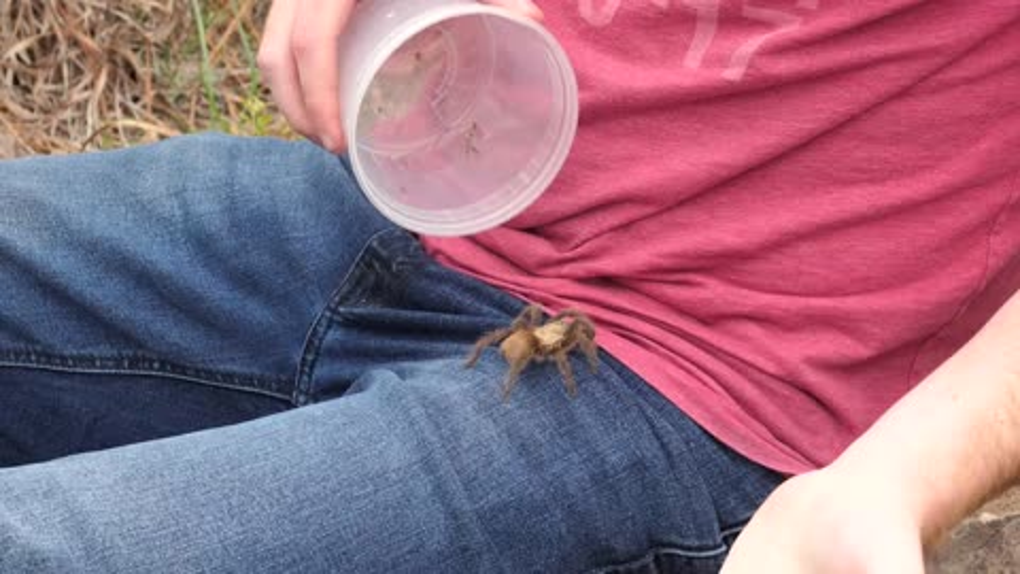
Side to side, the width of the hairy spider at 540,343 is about 0.07 m.
